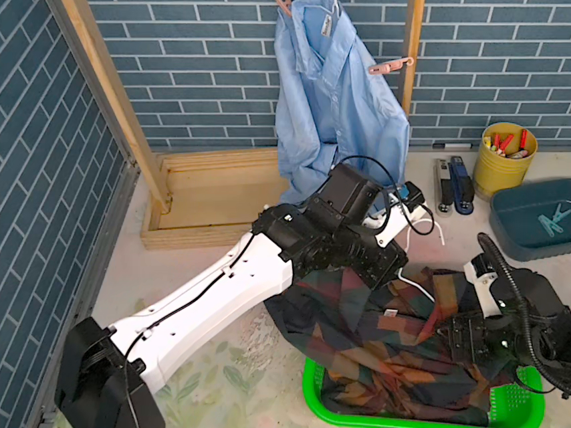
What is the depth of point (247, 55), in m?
1.066
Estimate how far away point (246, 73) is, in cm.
110.1
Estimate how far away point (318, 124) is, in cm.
102.7
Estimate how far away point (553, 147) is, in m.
1.256
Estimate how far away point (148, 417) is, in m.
0.442
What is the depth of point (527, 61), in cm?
108.0
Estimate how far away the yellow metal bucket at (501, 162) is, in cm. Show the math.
True size ≈ 18.1 cm
Edges: (485, 200), (517, 123)
Size in the image = √((517 − 485)² + (200 − 123)²) = 83 px
Focal length ≈ 490 px
Depth = focal length × true size / size in the image = 490 × 18.1 / 83 = 106.9 cm
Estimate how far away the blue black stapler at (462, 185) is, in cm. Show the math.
True size ≈ 14.3 cm
Edges: (457, 156), (467, 214)
Size in the image = √((467 − 457)² + (214 − 156)²) = 59 px
Depth = focal length × true size / size in the image = 490 × 14.3 / 59 = 118.8 cm
